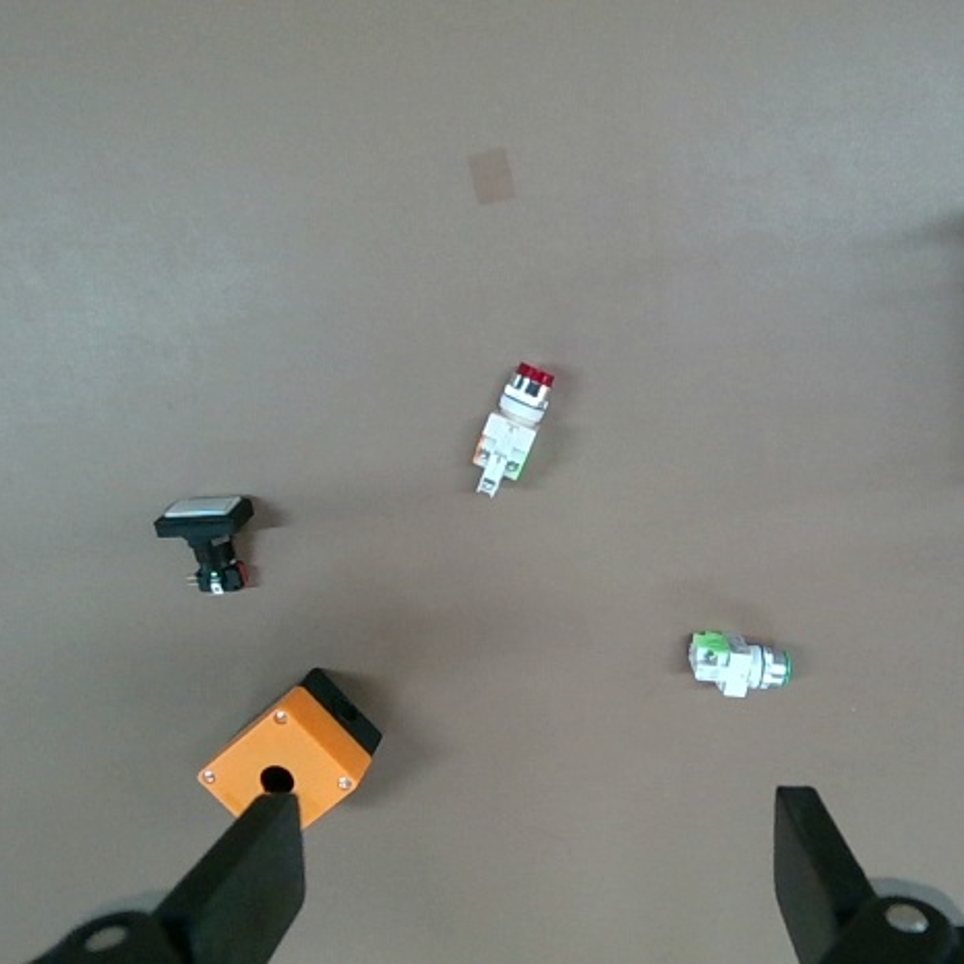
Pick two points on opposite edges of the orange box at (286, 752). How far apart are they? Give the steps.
Actual size ~ 7.3 cm
Opposite edges: (255, 720), (335, 804)
Size in the image = sqrt((335 - 255)**2 + (804 - 720)**2) = 116 px
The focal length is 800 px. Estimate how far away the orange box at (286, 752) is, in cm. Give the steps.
Depth = focal length * actual size / size in the image = 800 * 7.3 / 116 = 50.3 cm
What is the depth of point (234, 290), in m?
0.500
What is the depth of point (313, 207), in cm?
48.9
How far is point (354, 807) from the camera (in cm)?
58.2
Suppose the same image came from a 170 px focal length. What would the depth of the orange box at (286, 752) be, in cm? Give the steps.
Depth = focal length * actual size / size in the image = 170 * 7.3 / 116 = 10.7 cm
